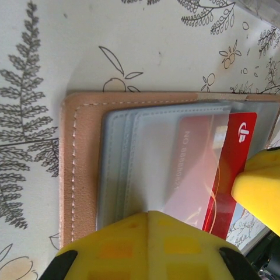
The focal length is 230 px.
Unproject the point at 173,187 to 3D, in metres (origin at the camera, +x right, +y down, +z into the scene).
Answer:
(0.015, 0.021, 0.099)

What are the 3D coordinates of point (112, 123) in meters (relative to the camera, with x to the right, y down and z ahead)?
(-0.008, -0.005, 0.071)

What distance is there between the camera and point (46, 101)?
0.060 meters

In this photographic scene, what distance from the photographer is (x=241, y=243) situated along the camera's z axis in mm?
271

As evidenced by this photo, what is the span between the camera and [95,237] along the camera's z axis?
0.071 m

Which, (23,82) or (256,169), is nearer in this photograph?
(23,82)

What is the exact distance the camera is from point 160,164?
0.090m

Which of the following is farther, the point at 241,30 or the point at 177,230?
the point at 241,30

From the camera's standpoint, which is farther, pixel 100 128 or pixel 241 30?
pixel 241 30

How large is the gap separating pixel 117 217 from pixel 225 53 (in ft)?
0.281

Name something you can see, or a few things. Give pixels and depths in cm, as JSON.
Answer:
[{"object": "salmon-pink folding card holder", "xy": [80, 174], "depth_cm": 7.3}, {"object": "red plastic credit card", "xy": [240, 146], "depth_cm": 11.7}]

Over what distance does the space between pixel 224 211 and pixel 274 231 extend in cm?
2.9

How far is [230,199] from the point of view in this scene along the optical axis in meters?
0.132

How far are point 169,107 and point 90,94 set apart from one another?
3.1cm

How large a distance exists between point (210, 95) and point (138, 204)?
0.197 ft

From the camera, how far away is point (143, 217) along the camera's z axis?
8.4 centimetres

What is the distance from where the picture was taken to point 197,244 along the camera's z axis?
66mm

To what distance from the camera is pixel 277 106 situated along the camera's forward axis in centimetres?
15.5
